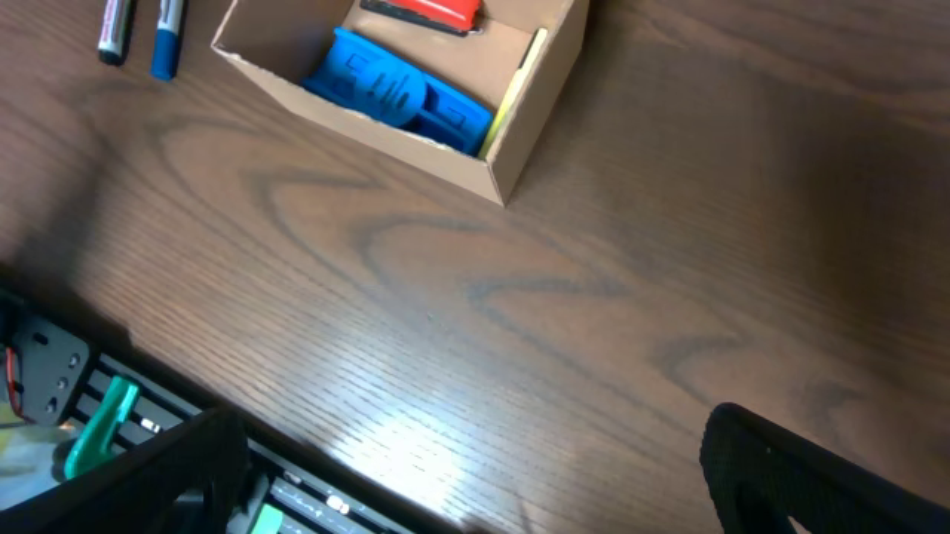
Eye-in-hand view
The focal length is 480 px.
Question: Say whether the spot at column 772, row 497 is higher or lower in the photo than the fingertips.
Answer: Lower.

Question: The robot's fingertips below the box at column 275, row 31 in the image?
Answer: Yes.

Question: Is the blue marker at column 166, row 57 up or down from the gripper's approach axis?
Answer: Up.

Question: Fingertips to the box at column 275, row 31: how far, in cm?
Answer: 33.6 cm.

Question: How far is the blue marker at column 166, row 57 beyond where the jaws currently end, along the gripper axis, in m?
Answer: 0.358 m.

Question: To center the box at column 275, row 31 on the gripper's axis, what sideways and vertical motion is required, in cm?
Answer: 13.7 cm to the left, then 8.1 cm up.

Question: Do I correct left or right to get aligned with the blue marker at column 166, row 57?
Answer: Left.

